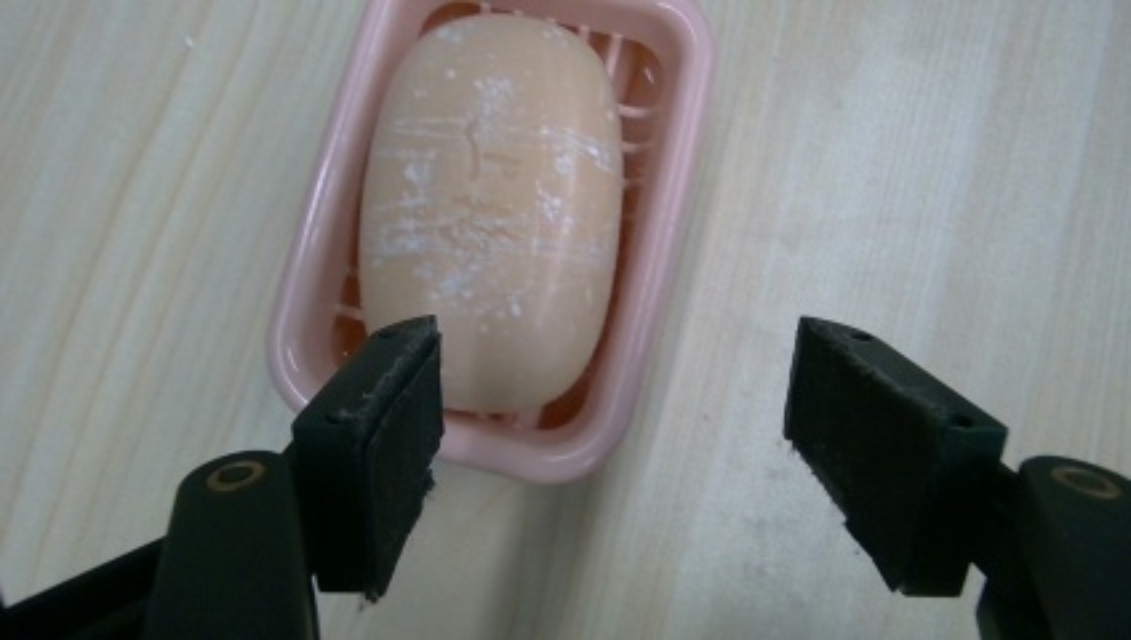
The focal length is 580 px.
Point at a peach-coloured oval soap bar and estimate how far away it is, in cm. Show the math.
Pixel: (492, 174)
Endpoints: (364, 213), (617, 213)
Size in pixels = 617 − 364 = 253 px
Real size ≈ 5.4 cm
Depth = focal length × real size / size in pixels = 580 × 5.4 / 253 = 12.4 cm
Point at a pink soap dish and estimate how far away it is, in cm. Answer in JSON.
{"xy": [548, 446], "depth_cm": 12.8}
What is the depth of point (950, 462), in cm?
6.6
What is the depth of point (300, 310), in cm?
13.4
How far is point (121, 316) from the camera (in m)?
0.16
